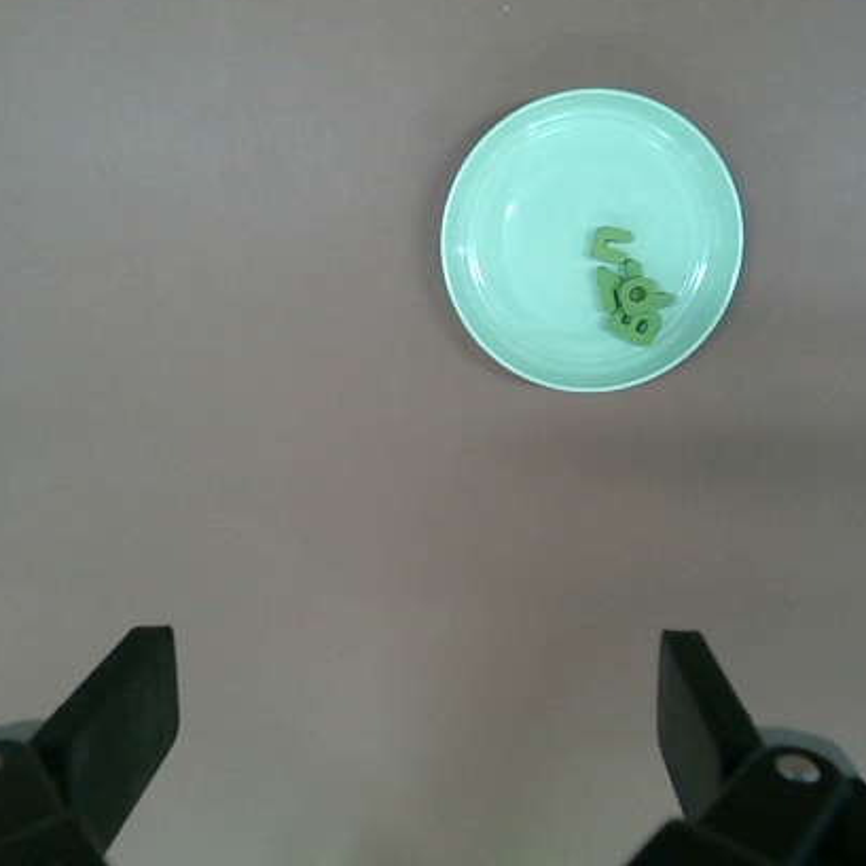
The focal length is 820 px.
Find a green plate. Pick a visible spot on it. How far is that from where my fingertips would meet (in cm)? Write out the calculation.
Where the fingertips would meet: pixel (416, 677), depth ≈ 16.4 cm
Green plate: pixel (581, 161), depth ≈ 55.3 cm
Ahead = object depth − fingertip depth = 55.3 − 16.4 = 38.9 cm
Right of the fingertips ≈ 8.6 cm
Down from the fingertips ≈ -20.0 cm
Total distance = √(ahead² + right² + down²) = √(38.9² + 8.6² + (-20.0)²) = 44.6 cm
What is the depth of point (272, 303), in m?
0.581
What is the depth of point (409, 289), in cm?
57.8
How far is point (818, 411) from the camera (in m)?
0.587
